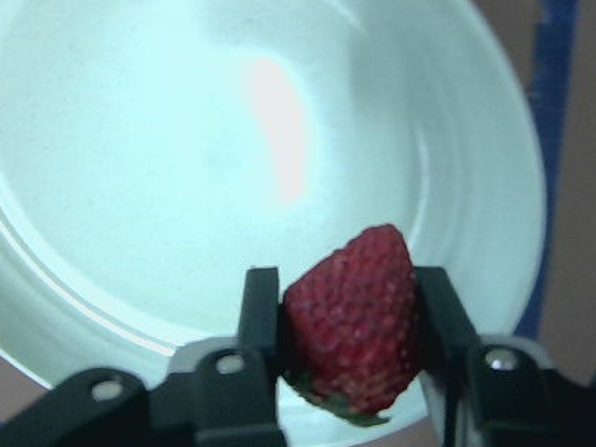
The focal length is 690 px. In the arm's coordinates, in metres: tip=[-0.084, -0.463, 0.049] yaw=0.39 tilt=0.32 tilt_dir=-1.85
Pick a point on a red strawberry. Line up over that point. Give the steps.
Red strawberry: pixel (350, 309)
Going straight down, the gripper lands at: (348, 309)
Error right in the image ≈ 0.003 m
Error up in the image ≈ 0.016 m
Image right, in the arm's axes = (cos(yaw), sin(yaw)) = (cos(0.39), sin(0.39)) = (0.925, 0.380)
Image up, in the arm's axes = (-sin(yaw), cos(yaw)) = (-0.380, 0.925)
Move = error right × image right + error up × image up = 0.003 × (0.925, 0.380) + 0.016 × (-0.380, 0.925) = (-0.003, 0.016) m
Goal = tip + move = (-0.084, -0.463) + (-0.003, 0.016) = (-0.087, -0.447) m
Length of the move = √((-0.003)² + 0.016²) = 0.016 m
Already lined up (within 0.02 m)? 0.016 < 0.02, so yes
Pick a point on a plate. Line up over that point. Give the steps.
Plate: pixel (158, 63)
Going straight down, the gripper lands at: (348, 309)
Error right in the image ≈ -0.062 m
Error up in the image ≈ 0.041 m
Image right, in the arm's axes = (cos(yaw), sin(yaw)) = (cos(0.39), sin(0.39)) = (0.925, 0.380)
Image up, in the arm's axes = (-sin(yaw), cos(yaw)) = (-0.380, 0.925)
Move = error right × image right + error up × image up = -0.062 × (0.925, 0.380) + 0.041 × (-0.380, 0.925) = (-0.073, 0.014) m
Goal = tip + move = (-0.084, -0.463) + (-0.073, 0.014) = (-0.157, -0.449) m
Length of the move = √((-0.073)² + 0.014²) = 0.074 m
Already lined up (within 0.02 m)? 0.074 ≥ 0.02, so no
